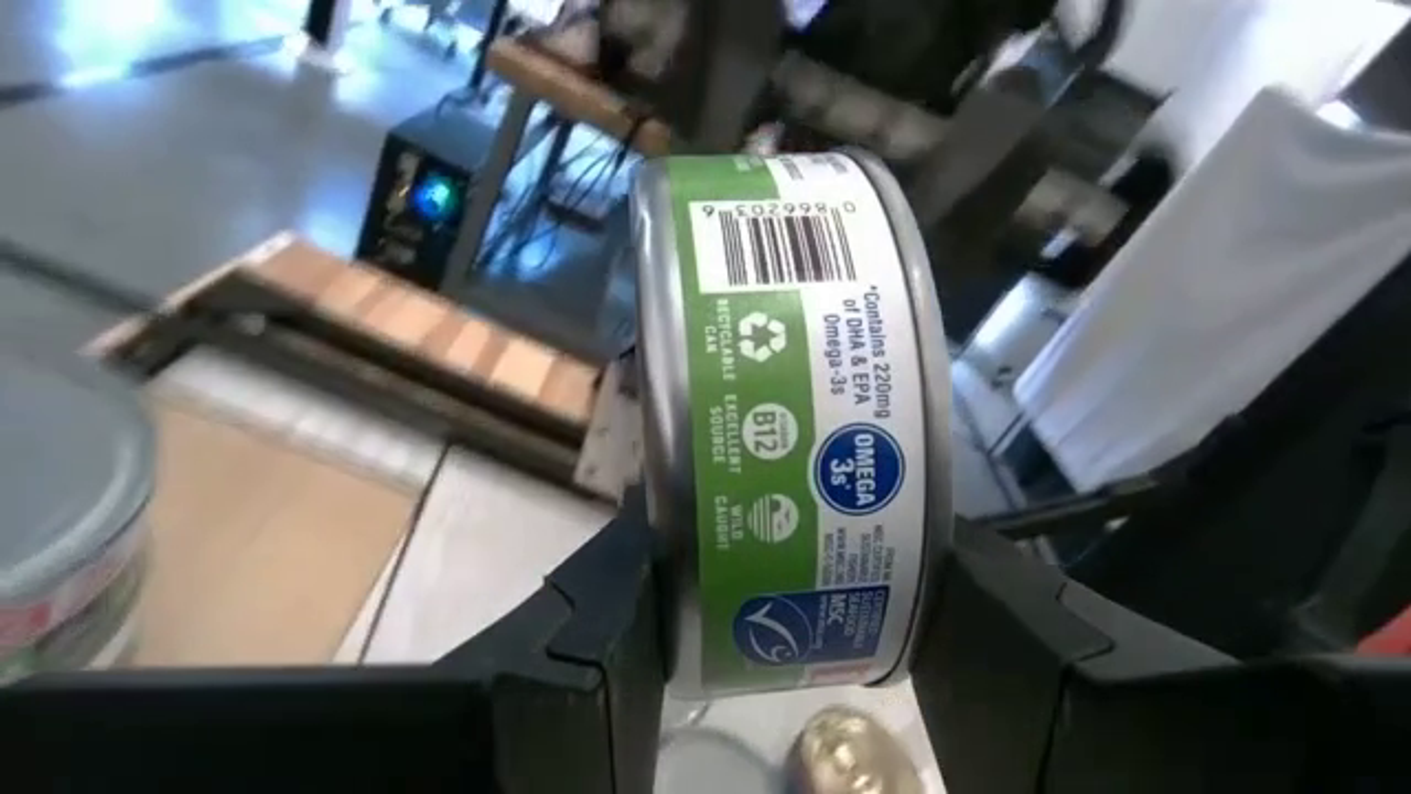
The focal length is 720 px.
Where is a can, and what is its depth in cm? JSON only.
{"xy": [790, 338], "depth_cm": 7.9}
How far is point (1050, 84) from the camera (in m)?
0.191
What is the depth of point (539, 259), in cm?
241.2
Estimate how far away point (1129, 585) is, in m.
0.587
